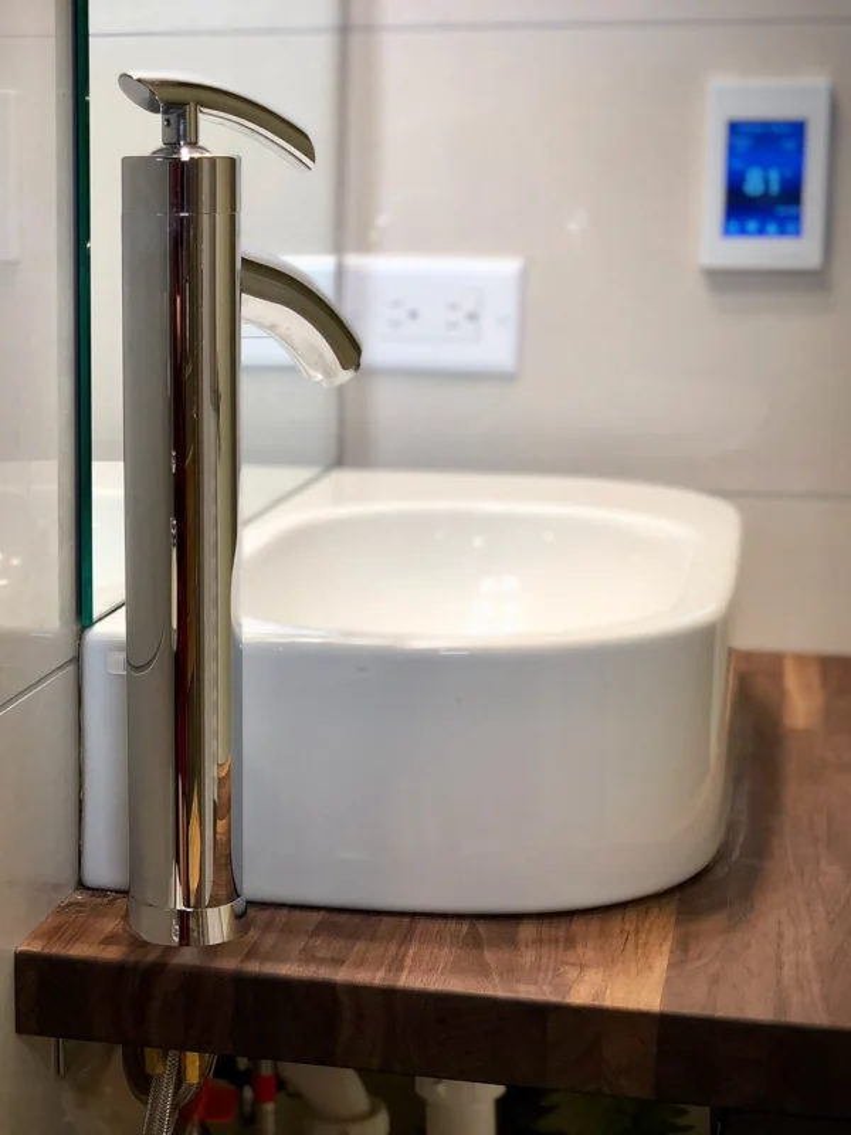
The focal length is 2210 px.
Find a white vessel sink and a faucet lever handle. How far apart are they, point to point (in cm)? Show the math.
White vessel sink: at (475, 697), depth ≈ 85.9 cm
Faucet lever handle: at (214, 107), depth ≈ 79.7 cm
Offset in the image plane ≈ 23.7 cm
Depth offset = 85.9 − 79.7 = 6.2 cm
Distance = √(offset in the image plane² + depth offset²) = √(23.7² + 6.2²) = 24.5 cm
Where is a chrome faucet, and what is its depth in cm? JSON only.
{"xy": [190, 493], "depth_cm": 80.5}
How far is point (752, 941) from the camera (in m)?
0.867
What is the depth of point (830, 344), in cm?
128.6
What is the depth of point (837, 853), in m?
0.953
